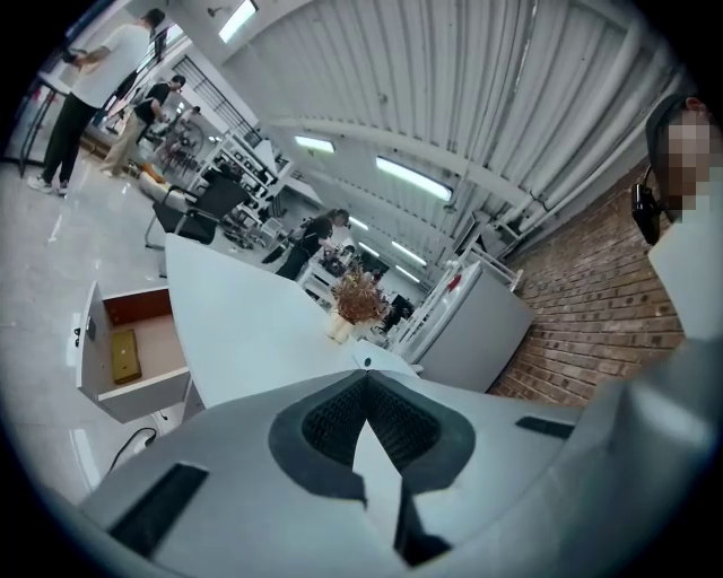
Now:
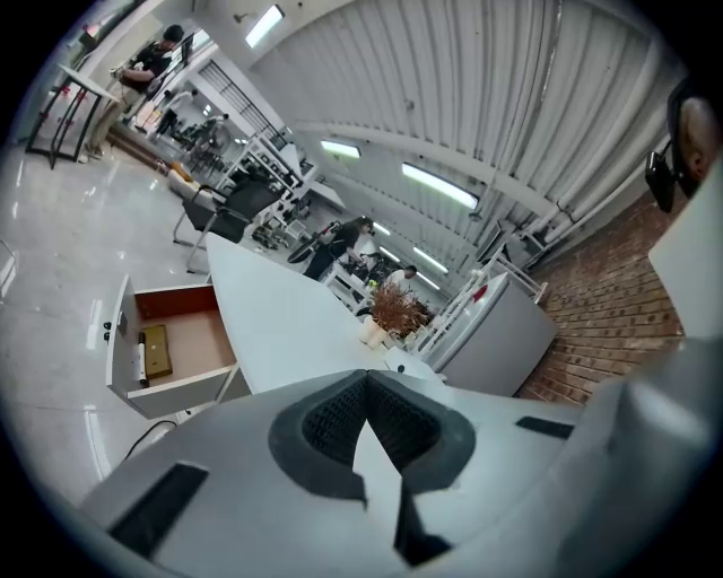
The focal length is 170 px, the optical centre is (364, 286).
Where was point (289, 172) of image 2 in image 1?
[264, 168]
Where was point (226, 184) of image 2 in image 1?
[199, 184]
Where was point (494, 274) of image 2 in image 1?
[468, 264]
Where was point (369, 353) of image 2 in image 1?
[339, 349]
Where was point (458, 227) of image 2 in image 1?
[434, 220]
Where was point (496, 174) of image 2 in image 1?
[469, 165]
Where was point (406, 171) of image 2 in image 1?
[380, 164]
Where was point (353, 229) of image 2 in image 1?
[324, 222]
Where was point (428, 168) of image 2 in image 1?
[403, 162]
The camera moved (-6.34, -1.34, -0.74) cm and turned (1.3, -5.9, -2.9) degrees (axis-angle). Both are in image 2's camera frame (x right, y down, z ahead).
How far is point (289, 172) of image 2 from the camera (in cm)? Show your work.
Same point in image 1: (264, 168)
Lens distortion: too large to triangulate
Estimated depth ≈ 379.8 cm
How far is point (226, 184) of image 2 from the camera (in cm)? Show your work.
Same point in image 1: (199, 184)
Lens distortion: too large to triangulate
Estimated depth ≈ 297.0 cm
